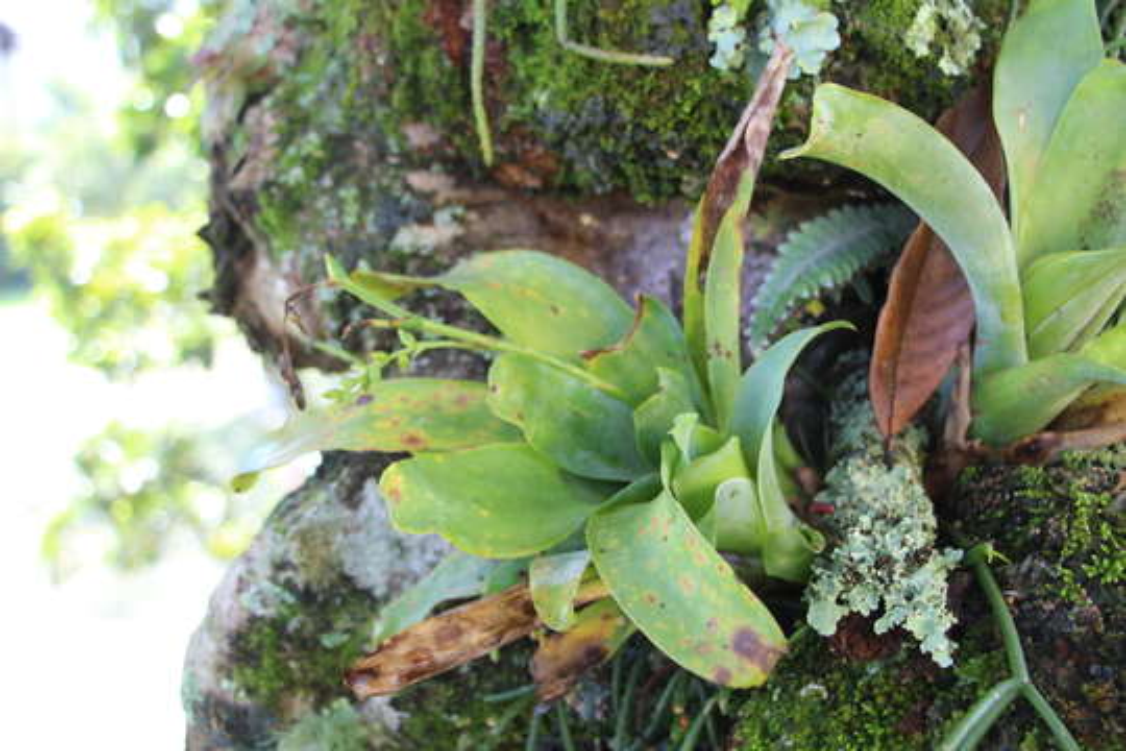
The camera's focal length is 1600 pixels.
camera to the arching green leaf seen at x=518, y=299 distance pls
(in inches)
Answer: Maybe 29.4 in.
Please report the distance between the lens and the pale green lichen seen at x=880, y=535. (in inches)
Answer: Around 26.9 in.
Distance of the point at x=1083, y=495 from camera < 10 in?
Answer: no
